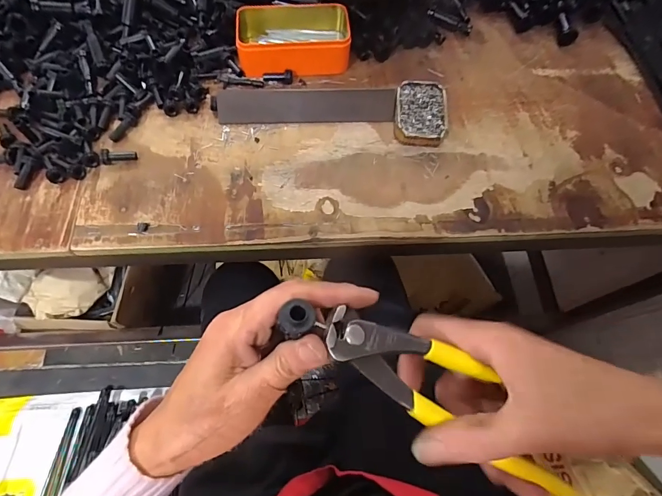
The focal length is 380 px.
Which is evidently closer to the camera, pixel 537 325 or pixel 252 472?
pixel 252 472

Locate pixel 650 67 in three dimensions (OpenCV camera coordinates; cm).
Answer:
(41.3, -23.4, 51.4)

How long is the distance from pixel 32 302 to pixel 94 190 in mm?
593

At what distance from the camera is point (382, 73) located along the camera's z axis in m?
0.510

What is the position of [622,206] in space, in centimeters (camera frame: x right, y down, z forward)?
(32.9, -4.8, 44.7)

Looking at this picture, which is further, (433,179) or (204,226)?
(433,179)

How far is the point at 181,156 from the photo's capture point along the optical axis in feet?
1.454

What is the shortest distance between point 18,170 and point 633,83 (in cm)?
76.4

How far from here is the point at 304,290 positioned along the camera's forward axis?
0.675ft

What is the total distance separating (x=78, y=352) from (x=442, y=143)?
43.14 inches

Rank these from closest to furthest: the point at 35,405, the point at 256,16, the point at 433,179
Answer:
the point at 433,179, the point at 256,16, the point at 35,405

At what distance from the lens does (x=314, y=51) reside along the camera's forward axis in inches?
19.05

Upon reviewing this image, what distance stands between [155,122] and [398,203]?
0.311 m

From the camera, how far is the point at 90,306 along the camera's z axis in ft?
2.842

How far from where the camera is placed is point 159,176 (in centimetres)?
43.0

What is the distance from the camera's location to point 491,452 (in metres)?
0.189

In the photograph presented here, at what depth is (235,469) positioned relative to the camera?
41.4 cm

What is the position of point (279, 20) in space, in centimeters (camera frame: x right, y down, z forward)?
(-7.1, -30.7, 50.9)

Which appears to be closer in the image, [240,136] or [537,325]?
[240,136]

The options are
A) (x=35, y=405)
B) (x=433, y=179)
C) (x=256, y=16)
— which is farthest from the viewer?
(x=35, y=405)

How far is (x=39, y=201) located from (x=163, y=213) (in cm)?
13.9

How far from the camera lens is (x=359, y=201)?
0.439 meters

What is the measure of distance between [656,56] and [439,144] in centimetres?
31.2
